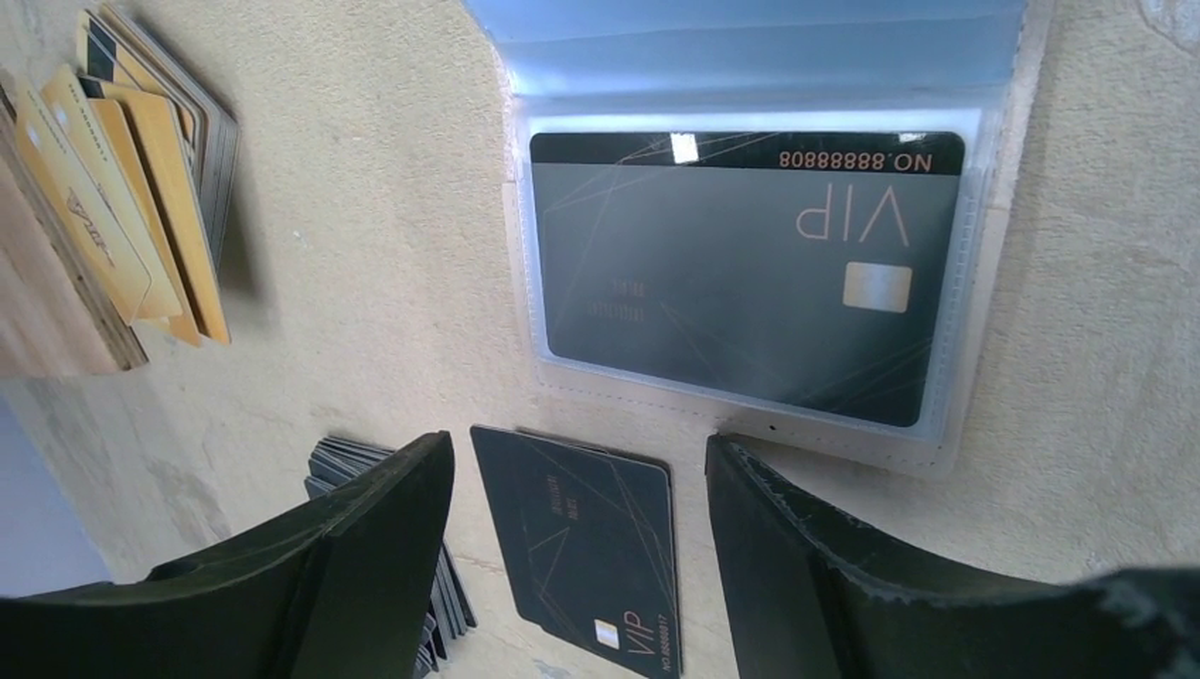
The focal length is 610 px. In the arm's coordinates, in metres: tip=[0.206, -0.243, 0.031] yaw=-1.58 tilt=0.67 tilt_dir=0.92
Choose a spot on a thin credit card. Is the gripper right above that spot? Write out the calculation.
Thin credit card: at (743, 248)
Spot straight below the gripper: (621, 405)
Error right in the picture ≈ 0.032 m
Error up in the picture ≈ 0.052 m
Picture right, in the arm's axes = (cos(yaw), sin(yaw)) = (cos(-1.58), sin(-1.58)) = (-0.009, -1.000)
Picture up, in the arm's axes = (-sin(yaw), cos(yaw)) = (1.000, -0.009)
Move = error right · picture right + error up · picture up = 0.032 · (-0.009, -1.000) + 0.052 · (1.000, -0.009) = (0.052, -0.032) m
Target = tip + move = (0.206, -0.243) + (0.052, -0.032) = (0.258, -0.275) m
Distance to move = √(0.052² + (-0.032)²) = 0.061 m
Lined up (within 0.02 m)? 0.061 ≥ 0.02, so no
